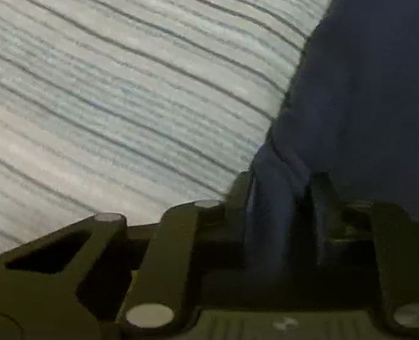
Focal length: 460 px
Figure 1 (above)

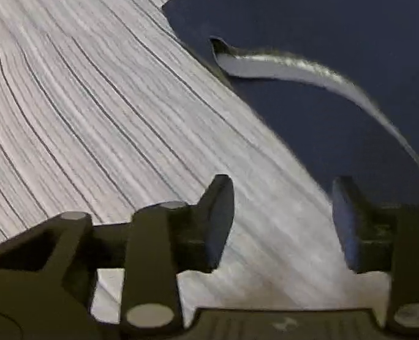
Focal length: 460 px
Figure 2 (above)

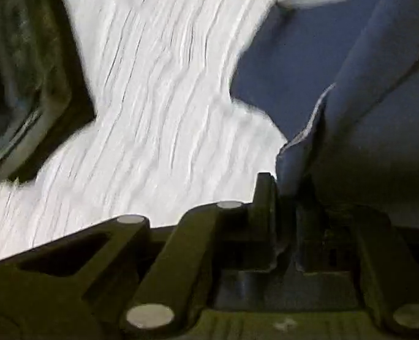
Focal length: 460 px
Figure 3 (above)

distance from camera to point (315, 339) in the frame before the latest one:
0.064 m
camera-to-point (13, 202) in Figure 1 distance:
0.157 m
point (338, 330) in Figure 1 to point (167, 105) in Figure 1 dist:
0.124 m
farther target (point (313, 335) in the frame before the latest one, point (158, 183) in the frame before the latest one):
point (158, 183) in the frame before the latest one
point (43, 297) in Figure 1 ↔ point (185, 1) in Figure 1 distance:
0.142 m
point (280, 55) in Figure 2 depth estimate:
0.304 m
